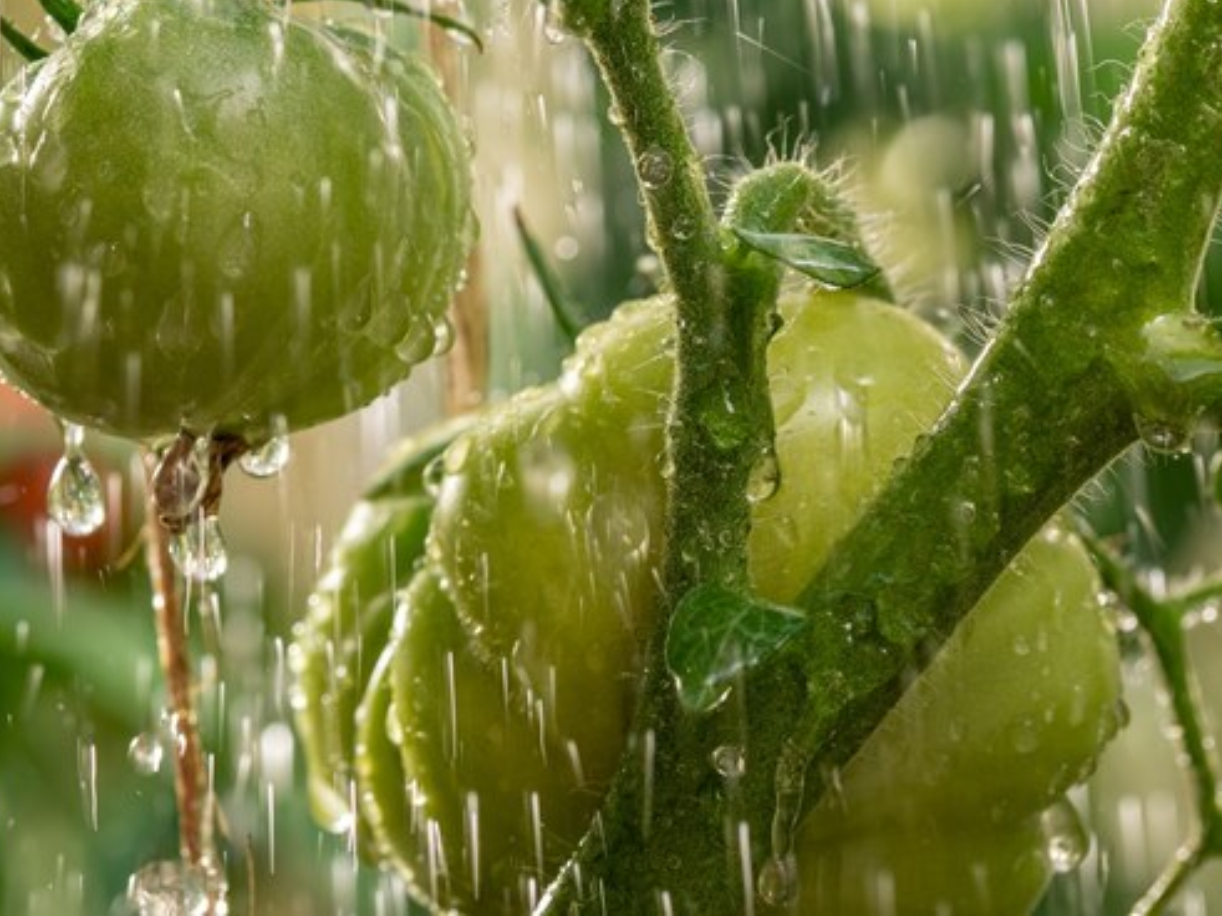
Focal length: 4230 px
| the surface at x=95, y=247 distance from lens | 375 millimetres |
| distance from the green tomato at pixel x=205, y=217 to the stem with water droplet at pixel x=180, y=680 | 64 millimetres |
| lens-to-stem with water droplet at pixel x=180, y=680 distance | 419 millimetres |
| distance from camera to the green tomato at pixel x=205, y=217 | 375 millimetres |
| camera range to the surface at x=272, y=230 | 377 millimetres |
| camera depth of the surface at x=725, y=384 | 357 millimetres |
| range to the surface at x=583, y=606 | 379 millimetres |
| Euclidean distance the surface at x=272, y=230 to the surface at x=583, y=606 | 44 millimetres |
